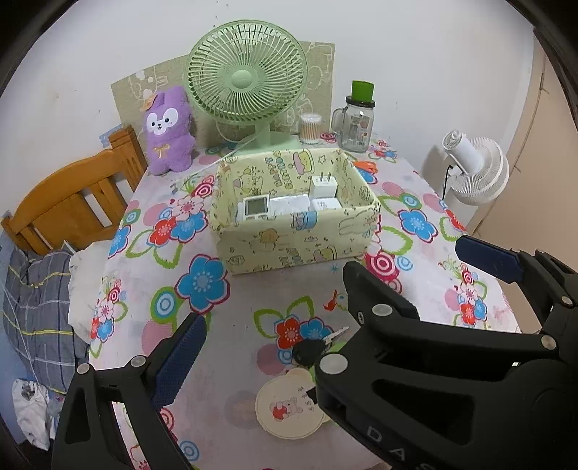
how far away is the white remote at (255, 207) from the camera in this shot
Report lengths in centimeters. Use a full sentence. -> Along the camera's viewing axis, the white remote at (255, 207) is 34.4 centimeters out.
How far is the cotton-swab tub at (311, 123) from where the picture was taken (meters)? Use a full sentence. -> In camera coordinates, the cotton-swab tub at (311, 123) has a depth of 0.491 meters.
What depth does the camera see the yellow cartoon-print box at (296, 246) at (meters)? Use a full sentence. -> From the lens, the yellow cartoon-print box at (296, 246) is about 0.264 meters away.
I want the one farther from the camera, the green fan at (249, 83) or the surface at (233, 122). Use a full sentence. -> Ranking the green fan at (249, 83) and the surface at (233, 122) by depth, the farther comes out as the surface at (233, 122).
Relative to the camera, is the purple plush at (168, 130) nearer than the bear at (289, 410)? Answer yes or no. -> No
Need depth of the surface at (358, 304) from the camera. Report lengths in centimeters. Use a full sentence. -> The range from the camera to the surface at (358, 304) is 8.3 centimeters.
